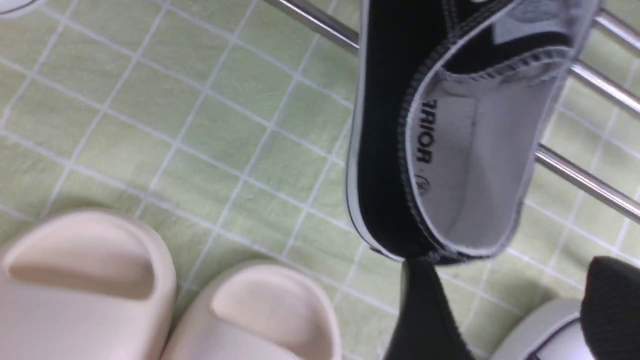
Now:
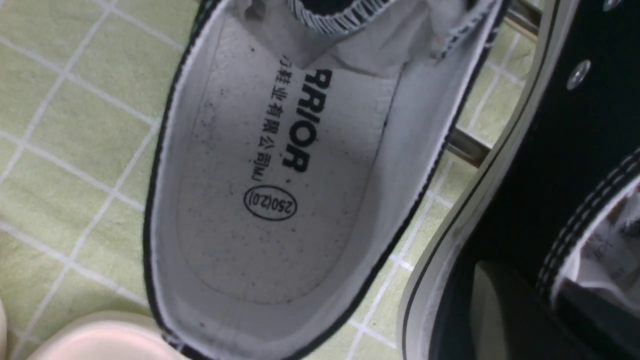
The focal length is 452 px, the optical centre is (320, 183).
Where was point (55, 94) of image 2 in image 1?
[198, 105]
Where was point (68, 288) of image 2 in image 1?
[216, 248]
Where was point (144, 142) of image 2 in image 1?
[263, 140]
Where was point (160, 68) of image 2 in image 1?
[272, 84]
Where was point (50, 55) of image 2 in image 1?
[193, 76]
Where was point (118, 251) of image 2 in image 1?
[250, 220]
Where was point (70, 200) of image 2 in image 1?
[214, 183]
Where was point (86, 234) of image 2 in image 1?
[228, 207]
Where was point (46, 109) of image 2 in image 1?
[193, 117]
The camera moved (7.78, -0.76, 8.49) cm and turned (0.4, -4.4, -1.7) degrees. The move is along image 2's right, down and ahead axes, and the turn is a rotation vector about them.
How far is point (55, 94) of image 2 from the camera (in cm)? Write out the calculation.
Same point in image 1: (198, 105)
Lens distortion: small
With the camera's turn undone = (198, 105) rotated by (-0.4, 4.4, 1.7) degrees = (237, 107)
Disparity in x = 237 − 55 = 182 px
Pixels from centre = 237 − 320 = -83 px
Depth = (focal length × move right − pixels from centre × move ahead) / disparity = (452 × 7.78 − (-83) × 8.49) / 182 = (3516.56 − (-704.67)) / 182 = 4221.23 / 182 = 23.2 cm
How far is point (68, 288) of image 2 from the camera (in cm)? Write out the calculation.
Same point in image 1: (216, 248)
Lens distortion: small
With the camera's turn undone = (216, 248) rotated by (-0.4, 4.4, 1.7) degrees = (250, 248)
Disparity in x = 250 − 68 = 182 px
Pixels from centre = 250 − 320 = -70 px
Depth = (focal length × move right − pixels from centre × move ahead) / disparity = (452 × 7.78 − (-70) × 8.49) / 182 = (3516.56 − (-594.3)) / 182 = 4110.86 / 182 = 22.6 cm
